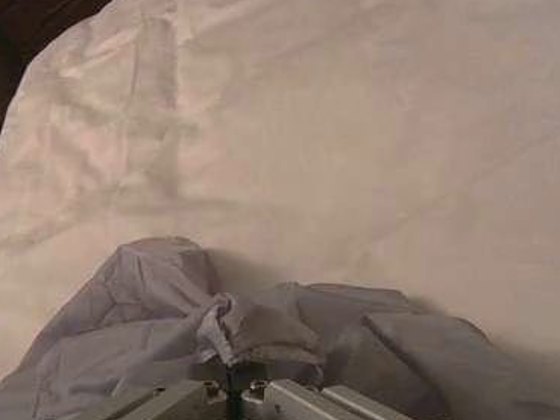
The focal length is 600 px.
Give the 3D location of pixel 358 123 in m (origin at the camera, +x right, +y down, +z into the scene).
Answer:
(0.066, -0.074, 0.532)

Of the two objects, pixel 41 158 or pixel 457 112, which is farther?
pixel 41 158

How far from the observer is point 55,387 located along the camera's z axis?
1.300 feet

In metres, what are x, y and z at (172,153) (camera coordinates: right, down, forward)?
(-0.127, -0.066, 0.692)

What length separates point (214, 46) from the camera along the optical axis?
855 mm

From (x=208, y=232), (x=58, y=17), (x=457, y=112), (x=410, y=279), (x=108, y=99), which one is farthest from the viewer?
(x=58, y=17)

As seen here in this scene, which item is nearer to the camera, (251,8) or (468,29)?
(468,29)

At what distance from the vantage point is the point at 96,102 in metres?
0.995

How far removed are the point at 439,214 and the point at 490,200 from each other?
3.3 centimetres

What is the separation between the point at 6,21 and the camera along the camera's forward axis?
2847 mm

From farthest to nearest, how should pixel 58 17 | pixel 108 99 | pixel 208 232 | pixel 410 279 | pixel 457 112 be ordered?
pixel 58 17 > pixel 108 99 > pixel 208 232 > pixel 457 112 > pixel 410 279

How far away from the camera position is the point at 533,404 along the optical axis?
0.266m

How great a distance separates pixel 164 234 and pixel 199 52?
15.20 inches

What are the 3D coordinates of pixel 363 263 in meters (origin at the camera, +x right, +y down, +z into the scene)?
(0.057, 0.038, 0.425)

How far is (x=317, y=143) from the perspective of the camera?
0.547 metres

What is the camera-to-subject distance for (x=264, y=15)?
0.823 meters

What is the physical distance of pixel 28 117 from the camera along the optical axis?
3.987 ft

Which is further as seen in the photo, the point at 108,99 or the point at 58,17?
the point at 58,17

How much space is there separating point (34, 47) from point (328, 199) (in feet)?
9.508

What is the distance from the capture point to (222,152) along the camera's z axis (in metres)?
0.631

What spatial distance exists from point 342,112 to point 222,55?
1.022ft

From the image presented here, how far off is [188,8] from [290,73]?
0.481 meters

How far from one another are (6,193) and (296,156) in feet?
2.056
